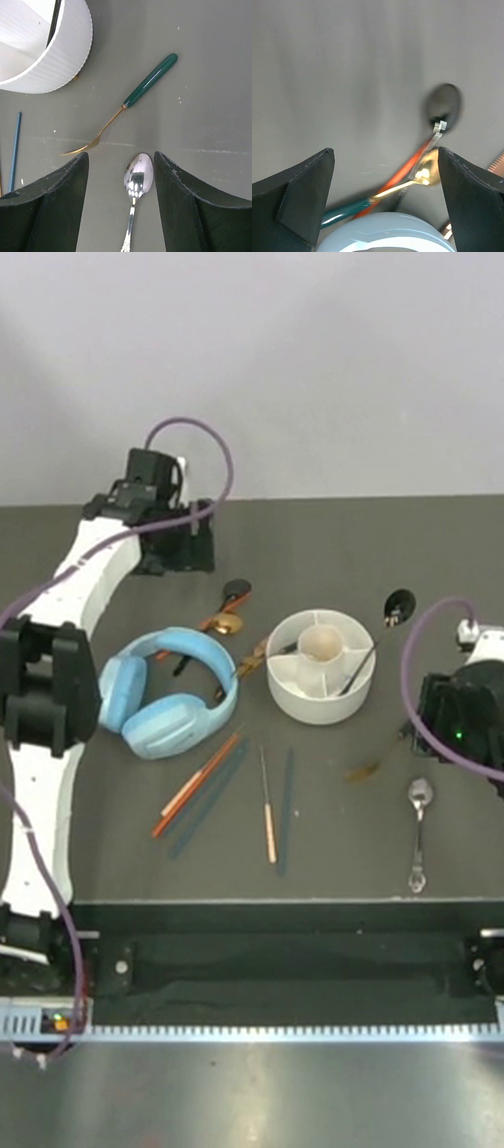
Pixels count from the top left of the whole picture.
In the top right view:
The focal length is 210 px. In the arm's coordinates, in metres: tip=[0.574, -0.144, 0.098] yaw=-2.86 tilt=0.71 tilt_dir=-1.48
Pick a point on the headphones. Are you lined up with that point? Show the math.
Headphones: at (386, 233)
Going straight down, the gripper lands at: (375, 133)
Offset right in the image: about 0.005 m
Offset up in the image: about -0.091 m
Image right, in the arm's axes = (cos(yaw), sin(yaw)) = (cos(-2.86), sin(-2.86)) = (-0.961, -0.278)
Image up, in the arm's axes = (-sin(yaw), cos(yaw)) = (0.278, -0.961)
Move = offset right * image right + offset up * image up = 0.005 * (-0.961, -0.278) + (-0.091) * (0.278, -0.961) = (-0.030, 0.086) m
New position = tip + move = (0.574, -0.144) + (-0.030, 0.086) = (0.544, -0.058) m
Length of the move = sqrt((-0.030)^2 + 0.086^2) = 0.091 m
Lined up (within 0.02 m)? 0.091 >= 0.02, so no
